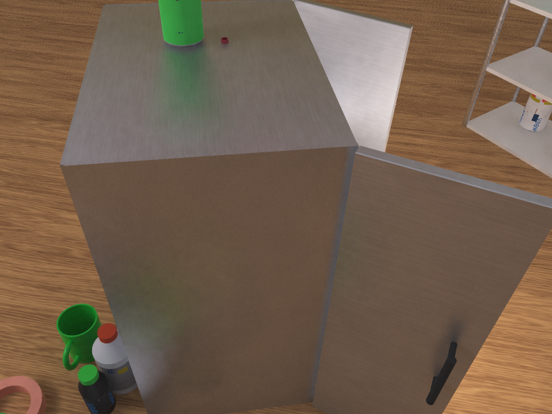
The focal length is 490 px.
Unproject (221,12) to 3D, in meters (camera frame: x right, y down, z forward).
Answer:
(-0.081, -0.288, 0.727)

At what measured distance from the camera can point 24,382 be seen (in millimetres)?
868

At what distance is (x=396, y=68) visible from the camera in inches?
29.49

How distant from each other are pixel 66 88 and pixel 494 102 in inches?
56.25

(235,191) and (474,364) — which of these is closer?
(235,191)

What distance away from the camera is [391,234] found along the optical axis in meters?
0.533

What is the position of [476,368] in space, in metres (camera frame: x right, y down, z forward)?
(0.381, 0.308, 0.936)

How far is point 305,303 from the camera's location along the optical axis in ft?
2.188

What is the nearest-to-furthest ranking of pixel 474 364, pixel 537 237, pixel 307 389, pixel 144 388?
pixel 537 237
pixel 144 388
pixel 307 389
pixel 474 364

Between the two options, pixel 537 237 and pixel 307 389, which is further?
pixel 307 389

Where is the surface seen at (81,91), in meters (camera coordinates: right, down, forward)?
(-0.220, -0.130, 0.554)

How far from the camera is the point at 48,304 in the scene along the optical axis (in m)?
1.017

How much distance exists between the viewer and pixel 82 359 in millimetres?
914

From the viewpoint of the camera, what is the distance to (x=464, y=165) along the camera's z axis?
1.393 meters

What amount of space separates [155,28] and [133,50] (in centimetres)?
7.0

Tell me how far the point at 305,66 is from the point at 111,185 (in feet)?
0.926

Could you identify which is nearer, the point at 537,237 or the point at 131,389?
the point at 537,237

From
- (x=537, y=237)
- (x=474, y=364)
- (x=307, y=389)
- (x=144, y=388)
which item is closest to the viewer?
(x=537, y=237)

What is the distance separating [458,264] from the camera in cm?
52.0

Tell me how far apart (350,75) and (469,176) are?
0.388 metres

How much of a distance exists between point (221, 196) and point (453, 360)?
1.094ft

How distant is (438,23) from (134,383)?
6.250ft

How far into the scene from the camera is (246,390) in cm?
81.2
